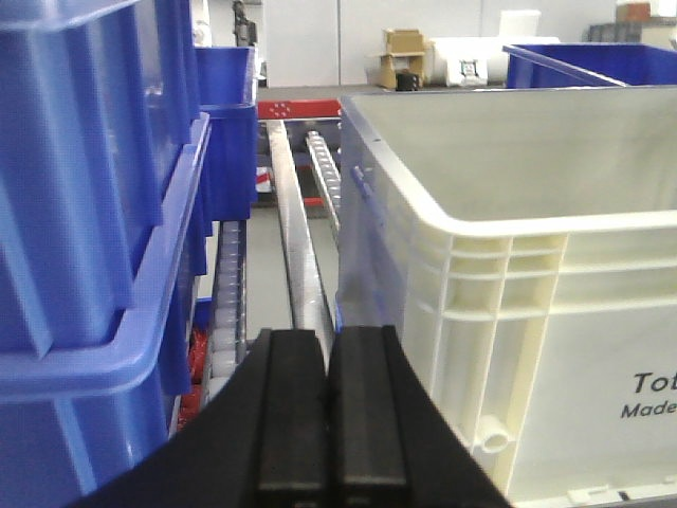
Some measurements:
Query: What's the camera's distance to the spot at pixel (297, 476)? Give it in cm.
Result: ~7.4 centimetres
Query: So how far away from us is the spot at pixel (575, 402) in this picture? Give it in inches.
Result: ~12.0 inches
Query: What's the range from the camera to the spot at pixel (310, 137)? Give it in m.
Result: ~1.161 metres
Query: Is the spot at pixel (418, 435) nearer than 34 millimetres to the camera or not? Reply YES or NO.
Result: NO
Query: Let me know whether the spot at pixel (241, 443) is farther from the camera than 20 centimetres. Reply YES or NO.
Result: NO
